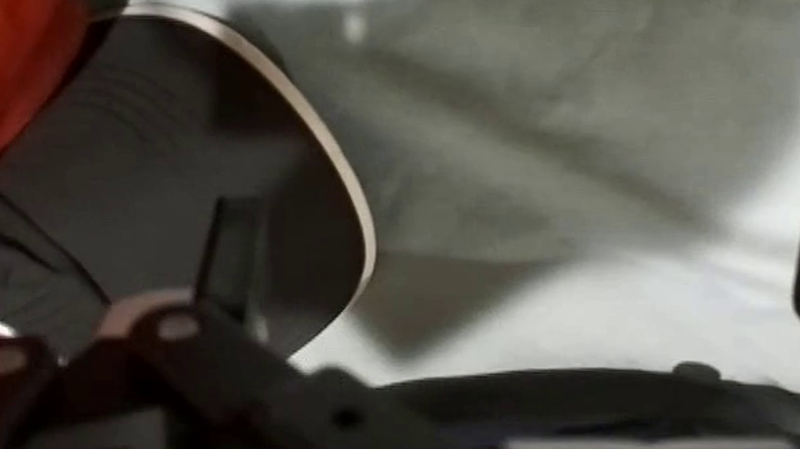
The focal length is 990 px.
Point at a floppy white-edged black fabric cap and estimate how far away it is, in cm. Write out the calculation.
Position in the image: (178, 128)
Opposite edges: (103, 294), (292, 85)
Size in the image = √((292 - 103)² + (294 - 85)²) = 282 px
Actual size ≈ 7.9 cm
Distance = focal length × actual size / size in the image = 990 × 7.9 / 282 = 27.7 cm
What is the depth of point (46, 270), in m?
0.273
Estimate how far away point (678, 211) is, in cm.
29.6
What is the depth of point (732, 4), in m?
0.281
